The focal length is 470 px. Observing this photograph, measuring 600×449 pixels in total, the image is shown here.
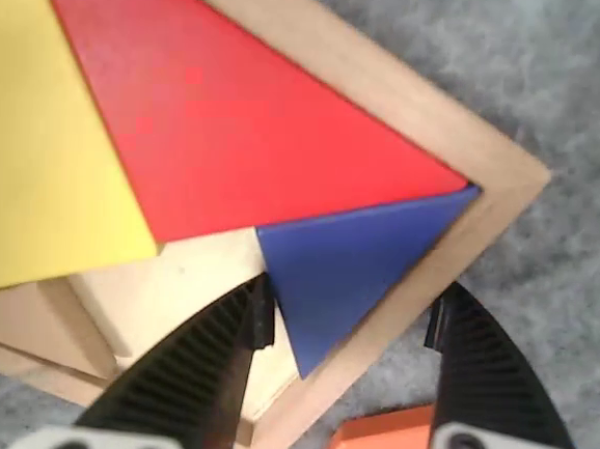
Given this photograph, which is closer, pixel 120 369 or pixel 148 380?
pixel 148 380

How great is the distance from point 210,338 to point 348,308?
0.036 metres

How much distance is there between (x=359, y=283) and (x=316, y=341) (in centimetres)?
2.2

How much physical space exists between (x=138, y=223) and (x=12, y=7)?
0.046 meters

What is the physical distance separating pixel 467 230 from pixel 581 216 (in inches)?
1.25

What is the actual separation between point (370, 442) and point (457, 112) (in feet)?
0.330

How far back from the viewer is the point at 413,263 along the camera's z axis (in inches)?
4.32

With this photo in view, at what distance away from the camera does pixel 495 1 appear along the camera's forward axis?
0.089m

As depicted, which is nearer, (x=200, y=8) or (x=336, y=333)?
(x=200, y=8)

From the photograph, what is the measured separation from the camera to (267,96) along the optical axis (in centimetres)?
9.0

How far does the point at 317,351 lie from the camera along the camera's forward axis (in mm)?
125

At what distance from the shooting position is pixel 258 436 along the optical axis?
5.74 inches

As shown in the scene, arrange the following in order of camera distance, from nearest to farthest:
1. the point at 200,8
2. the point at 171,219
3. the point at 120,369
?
the point at 200,8 → the point at 171,219 → the point at 120,369

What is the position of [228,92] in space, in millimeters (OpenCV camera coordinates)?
(-14, -25, 90)

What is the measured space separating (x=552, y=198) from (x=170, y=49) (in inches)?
3.53

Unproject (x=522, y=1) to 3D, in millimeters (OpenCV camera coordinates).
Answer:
(43, -43, 89)

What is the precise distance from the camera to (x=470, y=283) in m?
0.120

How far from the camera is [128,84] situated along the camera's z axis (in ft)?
0.294

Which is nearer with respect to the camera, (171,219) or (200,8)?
(200,8)

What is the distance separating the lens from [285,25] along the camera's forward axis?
8.3 cm

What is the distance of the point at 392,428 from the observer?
13.9 centimetres

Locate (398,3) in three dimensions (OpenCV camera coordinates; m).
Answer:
(0.019, -0.042, 0.089)

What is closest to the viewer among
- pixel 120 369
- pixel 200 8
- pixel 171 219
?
pixel 200 8
